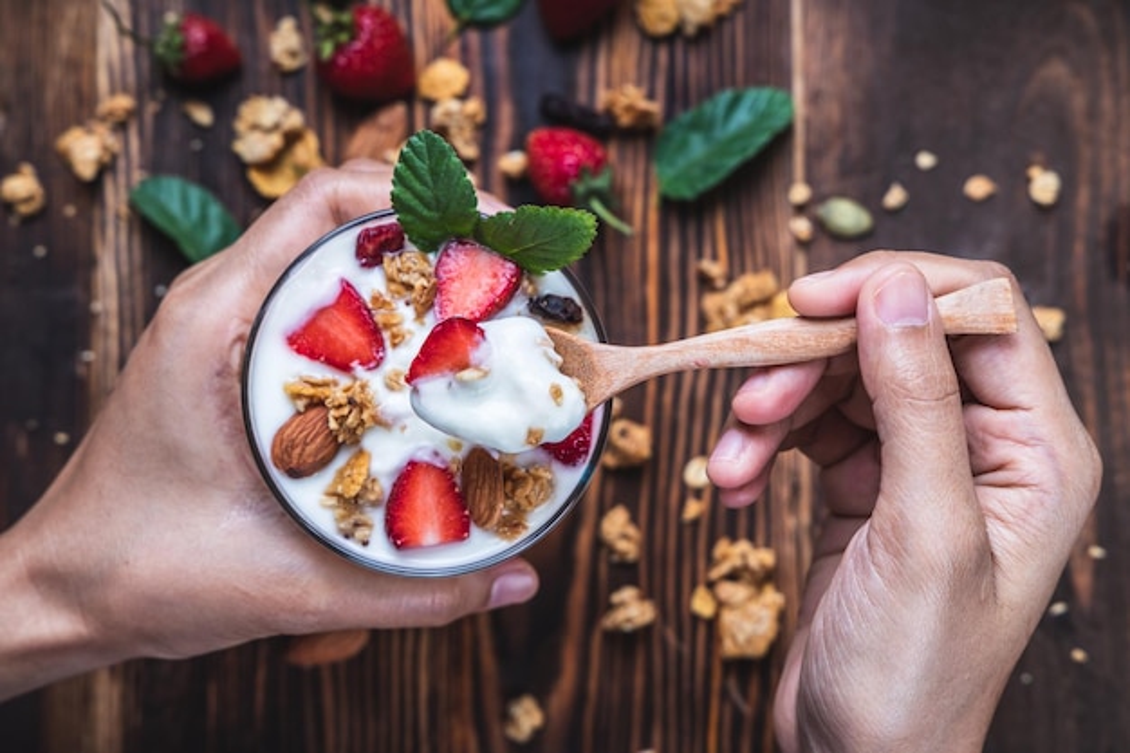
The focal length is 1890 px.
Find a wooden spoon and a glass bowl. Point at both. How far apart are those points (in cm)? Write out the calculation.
Wooden spoon: pixel (762, 343), depth ≈ 44.6 cm
Glass bowl: pixel (394, 409), depth ≈ 43.2 cm
Gap in the image plane ≈ 8.7 cm
Depth gap = 44.6 - 43.2 = 1.4 cm
Total distance = sqrt(gap in the image plane^2 + depth gap^2) = sqrt(8.7^2 + 1.4^2) = 8.8 cm
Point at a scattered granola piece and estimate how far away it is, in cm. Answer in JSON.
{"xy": [744, 598], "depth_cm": 54.4}
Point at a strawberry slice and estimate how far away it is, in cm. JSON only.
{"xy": [342, 333], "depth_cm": 43.3}
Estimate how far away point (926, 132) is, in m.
0.557
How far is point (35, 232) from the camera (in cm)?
56.1
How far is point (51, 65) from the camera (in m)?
0.561
